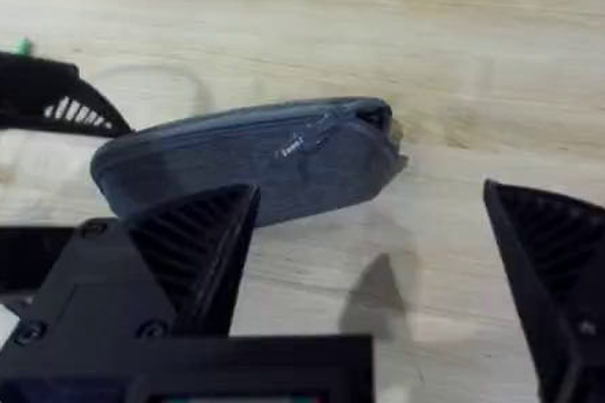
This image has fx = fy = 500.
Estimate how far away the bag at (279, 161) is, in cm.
38.4
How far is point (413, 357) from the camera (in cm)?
37.0
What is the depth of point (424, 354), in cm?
37.0
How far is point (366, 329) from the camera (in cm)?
38.1
